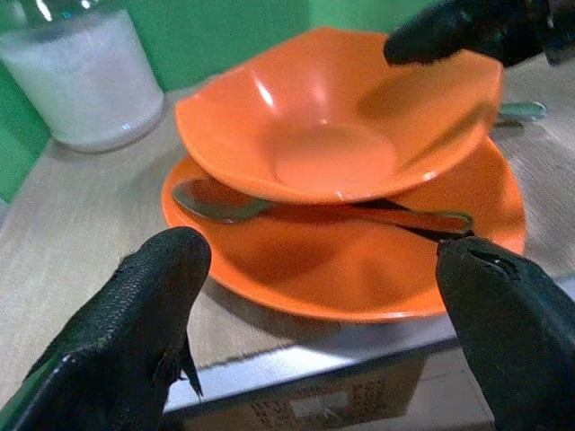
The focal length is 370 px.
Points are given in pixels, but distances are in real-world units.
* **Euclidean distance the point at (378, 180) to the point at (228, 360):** 5.6 inches
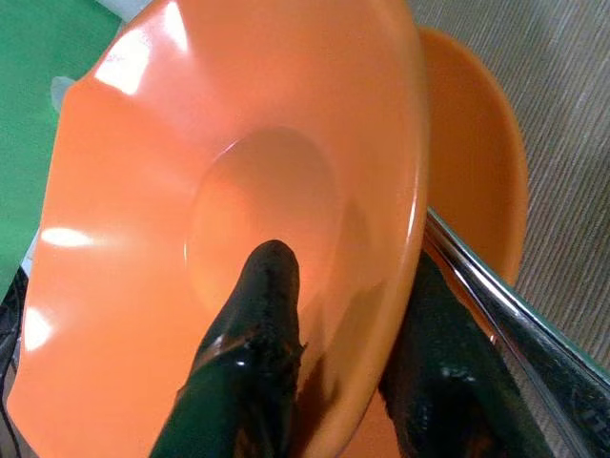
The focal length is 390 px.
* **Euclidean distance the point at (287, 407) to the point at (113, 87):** 7.2 inches
